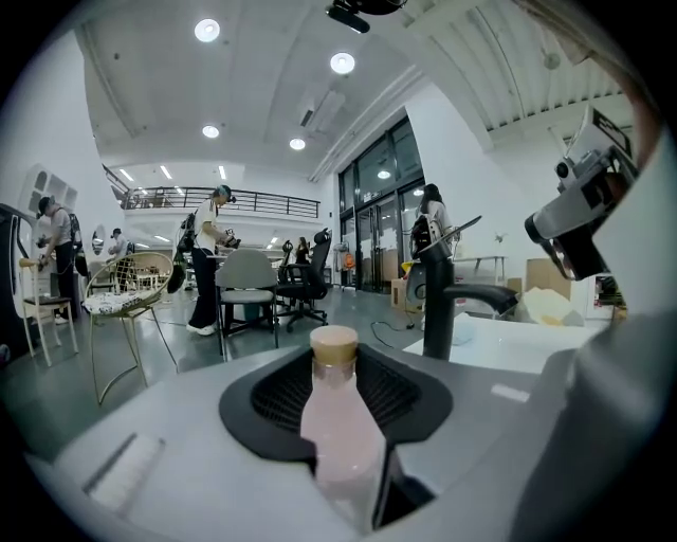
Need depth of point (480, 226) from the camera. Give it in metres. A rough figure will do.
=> Roughly 1.9 meters.
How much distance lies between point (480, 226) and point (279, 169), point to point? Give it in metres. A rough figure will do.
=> Roughly 6.9 meters.
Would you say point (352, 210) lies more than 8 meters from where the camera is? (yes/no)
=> No.
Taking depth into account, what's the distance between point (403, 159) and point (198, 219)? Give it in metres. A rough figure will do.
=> Roughly 4.6 meters.
